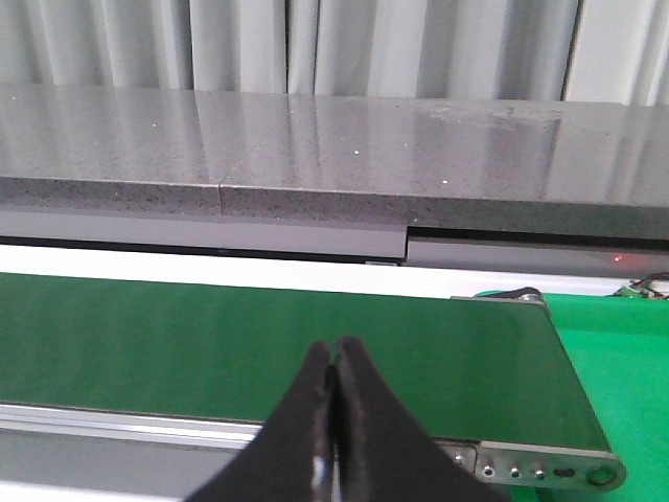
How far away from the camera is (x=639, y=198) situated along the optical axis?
56.7 cm

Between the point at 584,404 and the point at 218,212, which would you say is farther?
the point at 218,212

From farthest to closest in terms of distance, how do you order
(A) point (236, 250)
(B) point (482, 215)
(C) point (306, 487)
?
1. (A) point (236, 250)
2. (B) point (482, 215)
3. (C) point (306, 487)

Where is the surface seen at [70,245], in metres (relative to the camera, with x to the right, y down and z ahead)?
(-0.332, 0.008, 0.661)

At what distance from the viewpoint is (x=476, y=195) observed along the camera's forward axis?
0.571 m

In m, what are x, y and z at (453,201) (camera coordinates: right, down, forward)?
(0.134, -0.041, 0.567)

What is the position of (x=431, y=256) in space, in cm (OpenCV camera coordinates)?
(12.1, 2.1, 62.0)

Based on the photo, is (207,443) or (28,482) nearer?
(207,443)

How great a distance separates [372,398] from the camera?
8.6cm

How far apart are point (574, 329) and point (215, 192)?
404 millimetres

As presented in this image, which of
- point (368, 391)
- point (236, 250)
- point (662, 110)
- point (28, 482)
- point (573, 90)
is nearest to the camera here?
point (368, 391)

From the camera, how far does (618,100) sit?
1.067 m

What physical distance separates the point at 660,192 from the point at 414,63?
590 millimetres

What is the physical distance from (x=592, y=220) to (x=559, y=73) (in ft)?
2.048

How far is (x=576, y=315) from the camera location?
496 mm

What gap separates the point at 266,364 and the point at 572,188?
0.424m

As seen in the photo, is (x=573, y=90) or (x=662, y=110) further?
(x=573, y=90)

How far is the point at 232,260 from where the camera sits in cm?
62.5

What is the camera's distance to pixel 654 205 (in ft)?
1.799

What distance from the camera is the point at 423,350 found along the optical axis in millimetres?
367

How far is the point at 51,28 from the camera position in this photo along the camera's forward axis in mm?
1139

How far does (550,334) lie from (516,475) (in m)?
0.126

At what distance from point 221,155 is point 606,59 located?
2.684 ft
